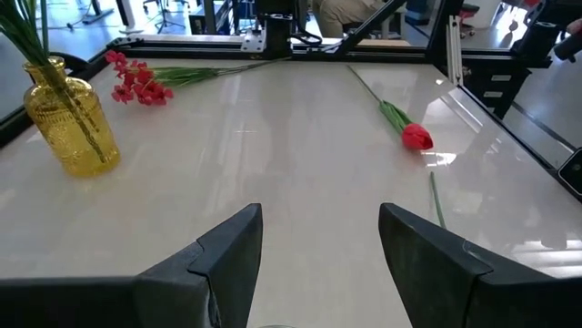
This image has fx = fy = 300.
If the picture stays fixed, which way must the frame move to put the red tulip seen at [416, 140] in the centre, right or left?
right
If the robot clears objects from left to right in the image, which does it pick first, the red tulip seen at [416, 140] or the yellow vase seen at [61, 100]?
the yellow vase
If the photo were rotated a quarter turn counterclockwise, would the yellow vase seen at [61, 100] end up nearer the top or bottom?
bottom
